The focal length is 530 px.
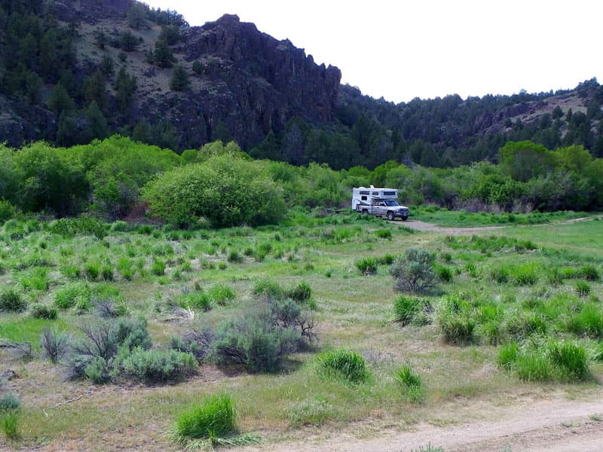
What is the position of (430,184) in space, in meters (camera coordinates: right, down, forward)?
(15.05, -4.87, 62.06)

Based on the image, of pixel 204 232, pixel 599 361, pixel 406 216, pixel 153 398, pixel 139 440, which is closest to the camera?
pixel 139 440

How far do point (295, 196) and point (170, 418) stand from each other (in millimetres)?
51373

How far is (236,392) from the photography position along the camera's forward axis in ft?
24.5

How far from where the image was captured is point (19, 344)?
30.3 feet

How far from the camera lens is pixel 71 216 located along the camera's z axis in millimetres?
43562

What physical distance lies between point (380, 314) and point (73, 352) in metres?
7.13

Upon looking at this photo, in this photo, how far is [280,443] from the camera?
5953 millimetres

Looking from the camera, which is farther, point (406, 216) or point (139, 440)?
point (406, 216)

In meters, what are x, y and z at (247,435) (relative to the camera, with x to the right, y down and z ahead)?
(-0.61, 2.37, 6.05)

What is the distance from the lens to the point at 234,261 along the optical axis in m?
22.2

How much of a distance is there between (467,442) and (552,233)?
3028 centimetres

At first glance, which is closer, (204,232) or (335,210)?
(204,232)

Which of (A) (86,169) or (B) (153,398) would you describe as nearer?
(B) (153,398)

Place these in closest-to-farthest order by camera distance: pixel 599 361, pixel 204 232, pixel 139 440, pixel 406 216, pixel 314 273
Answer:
pixel 139 440
pixel 599 361
pixel 314 273
pixel 204 232
pixel 406 216

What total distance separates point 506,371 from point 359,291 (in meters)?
7.66

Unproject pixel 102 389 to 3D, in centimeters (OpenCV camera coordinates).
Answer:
(-287, 235, 767)

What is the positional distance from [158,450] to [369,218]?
37579 millimetres

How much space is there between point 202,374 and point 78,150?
150 ft

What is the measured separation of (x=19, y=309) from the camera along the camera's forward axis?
13.1 m

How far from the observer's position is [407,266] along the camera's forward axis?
53.2 feet

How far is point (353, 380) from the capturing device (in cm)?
785

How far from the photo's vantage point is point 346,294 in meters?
15.6
